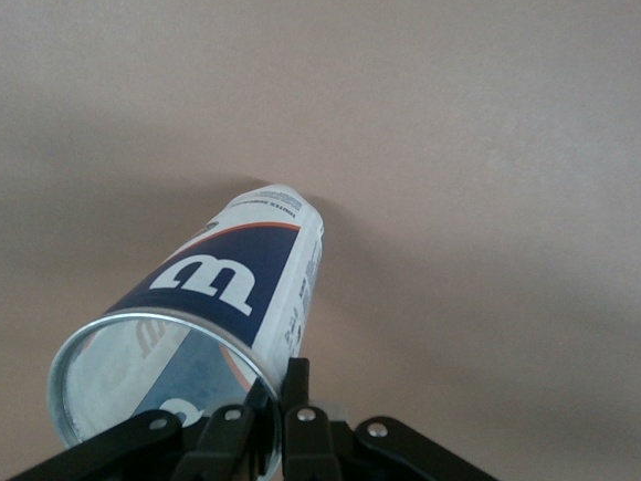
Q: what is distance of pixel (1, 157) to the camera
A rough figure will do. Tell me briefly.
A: Approximately 33 centimeters.
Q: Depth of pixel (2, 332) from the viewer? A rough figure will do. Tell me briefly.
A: Depth: 37 centimeters.
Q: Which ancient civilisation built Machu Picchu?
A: The Inca
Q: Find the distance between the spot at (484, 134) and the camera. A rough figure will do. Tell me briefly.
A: About 34 centimeters from the camera.
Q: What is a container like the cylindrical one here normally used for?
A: It is normally used to store and carry a packaged product.
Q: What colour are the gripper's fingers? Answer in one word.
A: Black
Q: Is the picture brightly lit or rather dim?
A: It is rather dim, with soft shadows across the background.
